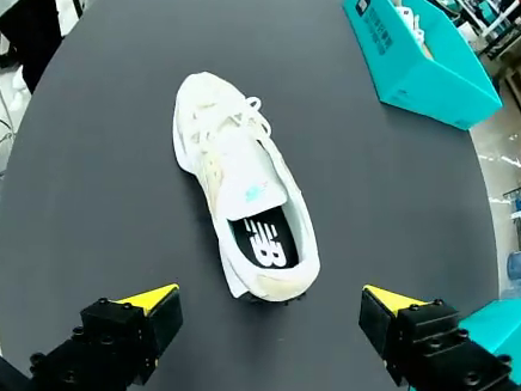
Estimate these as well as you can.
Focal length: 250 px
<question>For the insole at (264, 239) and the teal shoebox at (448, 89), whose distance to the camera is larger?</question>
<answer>the teal shoebox</answer>
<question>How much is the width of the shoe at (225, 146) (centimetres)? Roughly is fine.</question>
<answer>8 centimeters</answer>
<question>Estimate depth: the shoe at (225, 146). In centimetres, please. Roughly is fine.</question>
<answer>23 centimeters</answer>
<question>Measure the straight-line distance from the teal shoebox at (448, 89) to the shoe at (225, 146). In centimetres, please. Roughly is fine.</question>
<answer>42 centimeters</answer>
